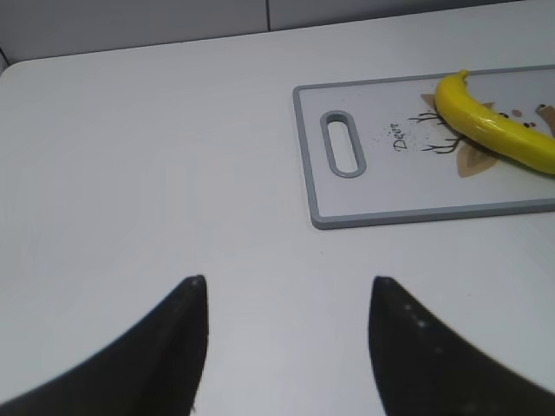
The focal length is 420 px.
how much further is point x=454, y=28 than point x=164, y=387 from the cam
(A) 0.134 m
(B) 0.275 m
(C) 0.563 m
C
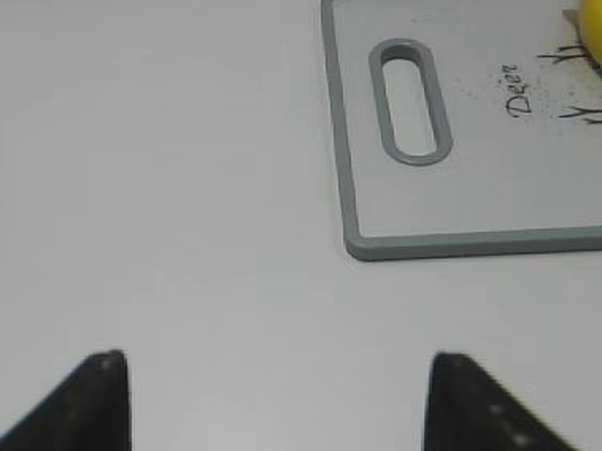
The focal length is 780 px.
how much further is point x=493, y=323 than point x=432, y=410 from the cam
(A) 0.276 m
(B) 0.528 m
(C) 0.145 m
A
